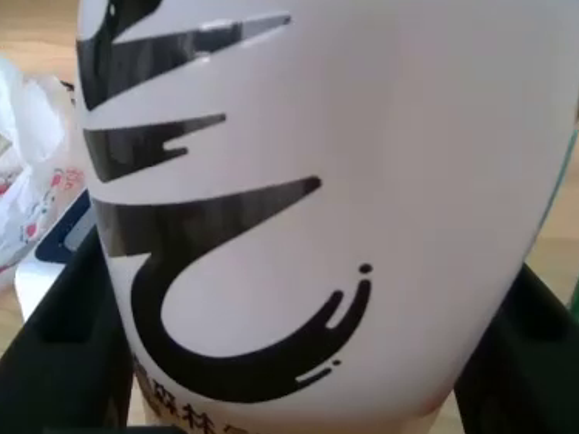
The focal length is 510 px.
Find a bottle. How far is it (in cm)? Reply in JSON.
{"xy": [331, 125], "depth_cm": 5.8}
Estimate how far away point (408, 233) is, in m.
0.064
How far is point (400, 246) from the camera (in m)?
0.064
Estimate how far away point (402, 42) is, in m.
0.055
